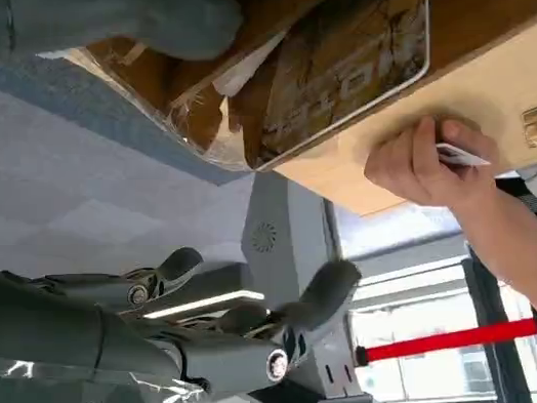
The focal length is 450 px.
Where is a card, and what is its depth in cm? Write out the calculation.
Pixel: (451, 155)
Endpoints: (437, 150), (483, 165)
Span in pixels = sqrt((483 - 437)^2 + (165 - 150)^2) = 48 px
True span ≈ 4.4 cm
Distance = focal length * true span / span in pixels = 450 * 4.4 / 48 = 41.3 cm
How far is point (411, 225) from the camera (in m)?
2.764
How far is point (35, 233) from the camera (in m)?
2.391
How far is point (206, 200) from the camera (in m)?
2.195
